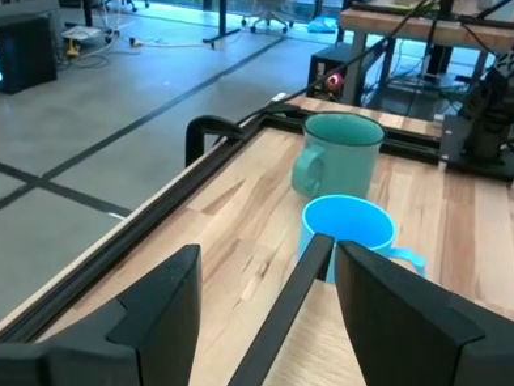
> Along the direction of approach, how far does the handle at 306,174 lie ahead of the tips?
16.6 inches
> How far does the camera sit from the blue mug?
17.1 inches
> The gripper needs to line up with the blue mug; what side-to-side move does that take?
right: 4.1 inches
> Where is the handle at 306,174 left-right relative to the gripper fingers, and how far?
right: 3.5 inches
